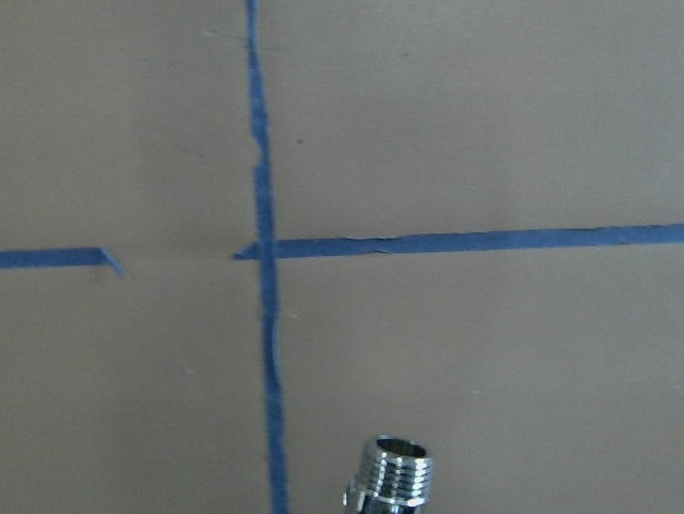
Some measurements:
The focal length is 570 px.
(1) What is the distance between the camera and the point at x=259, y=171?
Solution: 0.304 meters.
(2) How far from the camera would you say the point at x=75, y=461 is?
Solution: 0.311 meters.
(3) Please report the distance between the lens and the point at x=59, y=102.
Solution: 0.306 meters.
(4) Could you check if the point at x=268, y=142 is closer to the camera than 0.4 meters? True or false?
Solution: True.
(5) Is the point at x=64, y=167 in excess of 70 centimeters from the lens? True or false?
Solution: False.
